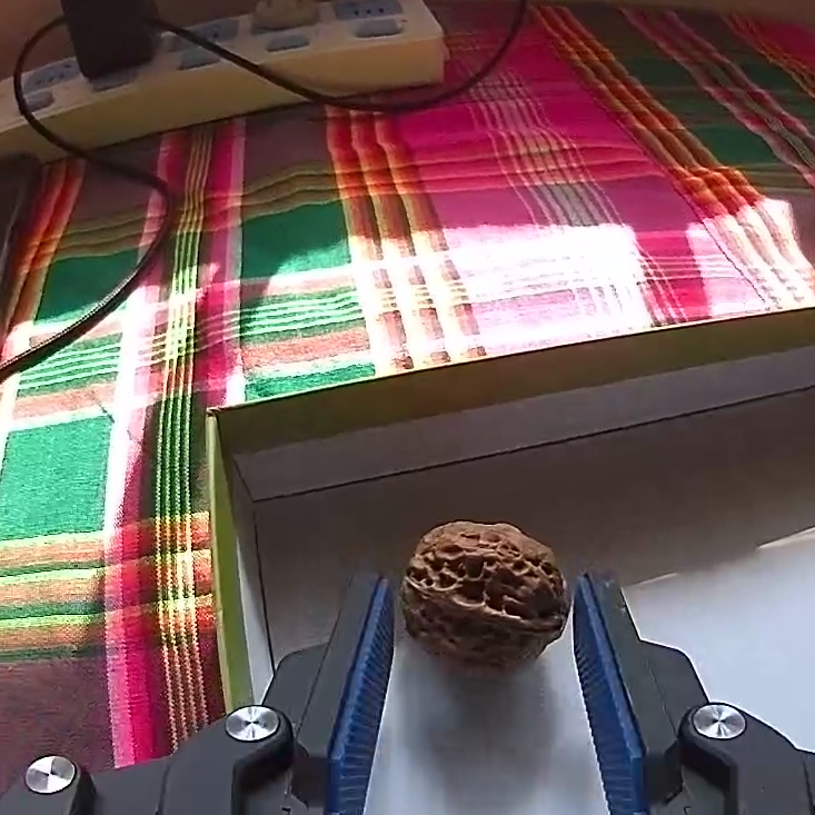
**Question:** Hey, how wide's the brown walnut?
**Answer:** 31 mm

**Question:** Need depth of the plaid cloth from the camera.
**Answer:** 255 mm

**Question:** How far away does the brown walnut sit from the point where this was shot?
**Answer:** 121 mm

